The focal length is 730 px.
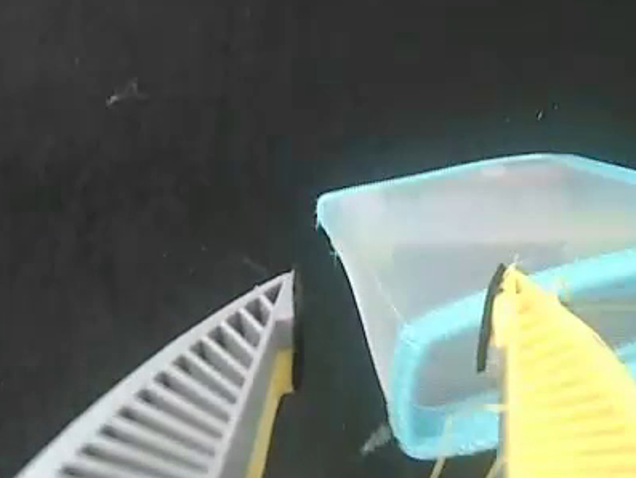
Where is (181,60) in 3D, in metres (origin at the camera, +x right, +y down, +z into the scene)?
(-0.077, -0.101, 0.414)

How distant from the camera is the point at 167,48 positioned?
16.45 inches

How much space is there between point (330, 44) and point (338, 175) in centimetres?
8.2

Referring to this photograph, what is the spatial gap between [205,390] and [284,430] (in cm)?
24.7

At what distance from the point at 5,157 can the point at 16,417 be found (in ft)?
0.45

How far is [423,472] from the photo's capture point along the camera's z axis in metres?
0.33

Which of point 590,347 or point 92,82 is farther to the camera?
point 92,82

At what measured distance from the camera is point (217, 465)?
0.306 feet

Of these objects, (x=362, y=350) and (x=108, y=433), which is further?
(x=362, y=350)

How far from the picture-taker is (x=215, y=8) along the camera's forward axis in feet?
1.39

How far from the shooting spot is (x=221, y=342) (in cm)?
11.7

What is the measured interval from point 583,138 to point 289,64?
0.546 feet

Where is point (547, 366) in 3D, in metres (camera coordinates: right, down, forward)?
(0.033, 0.018, 0.103)

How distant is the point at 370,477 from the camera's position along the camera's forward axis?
0.33 metres

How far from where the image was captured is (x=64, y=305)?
1.236 ft

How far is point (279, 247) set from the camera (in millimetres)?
371

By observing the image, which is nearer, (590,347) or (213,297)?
(590,347)

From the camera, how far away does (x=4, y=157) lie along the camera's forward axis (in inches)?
16.02

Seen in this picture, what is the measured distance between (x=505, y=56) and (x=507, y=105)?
3.0 cm

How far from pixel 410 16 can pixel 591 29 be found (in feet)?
0.34

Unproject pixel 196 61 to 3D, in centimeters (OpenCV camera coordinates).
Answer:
(-6.9, -10.0, 41.3)
